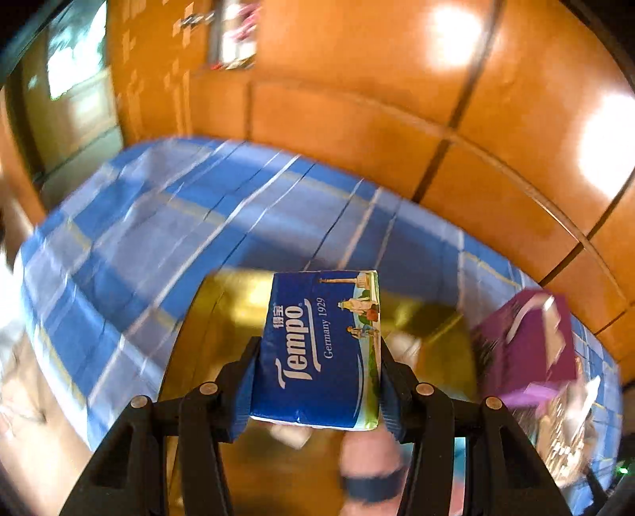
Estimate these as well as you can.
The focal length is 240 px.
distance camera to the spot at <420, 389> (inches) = 2.8
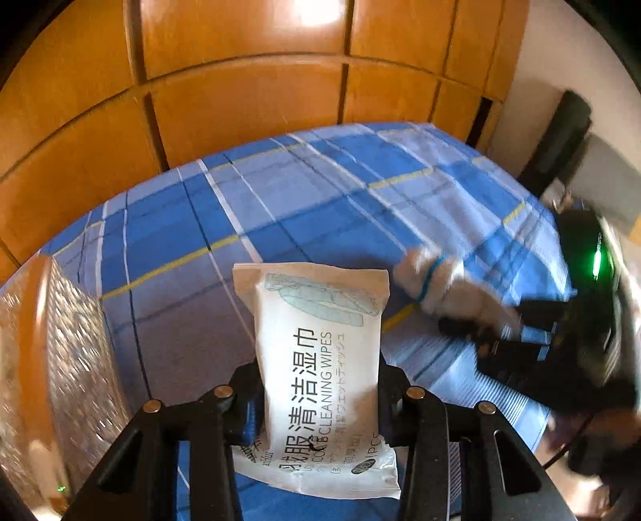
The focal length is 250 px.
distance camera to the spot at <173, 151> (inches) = 12.7
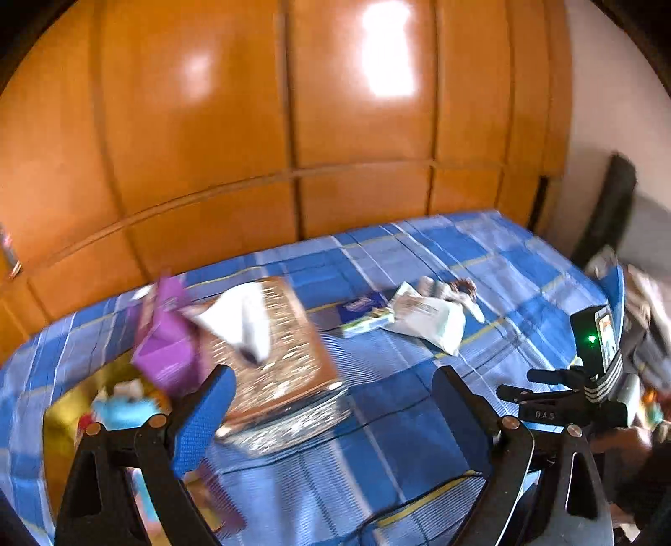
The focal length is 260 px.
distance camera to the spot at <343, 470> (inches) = 8.5
